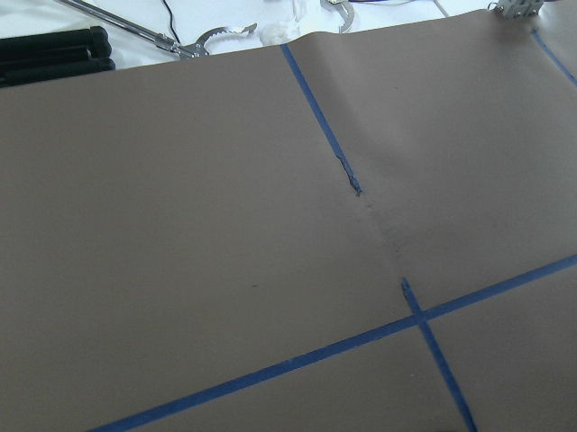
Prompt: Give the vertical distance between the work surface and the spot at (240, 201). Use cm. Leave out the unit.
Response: 0.0

